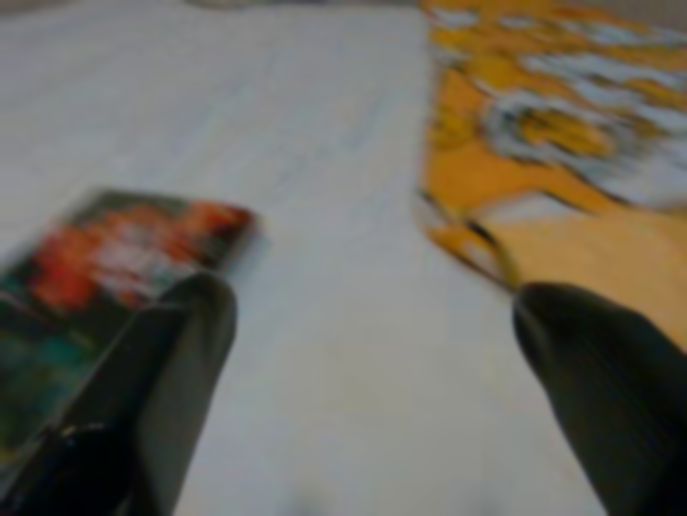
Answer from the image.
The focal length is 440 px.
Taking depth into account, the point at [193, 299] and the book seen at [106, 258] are 23.4cm apart.
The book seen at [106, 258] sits 27.8cm from the camera.
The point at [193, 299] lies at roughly 8.1cm from the camera.
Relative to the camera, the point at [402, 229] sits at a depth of 33.6cm.
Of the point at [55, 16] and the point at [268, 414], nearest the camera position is the point at [268, 414].
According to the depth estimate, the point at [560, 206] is 34.8cm from the camera.
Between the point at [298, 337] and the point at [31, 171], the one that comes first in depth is the point at [298, 337].
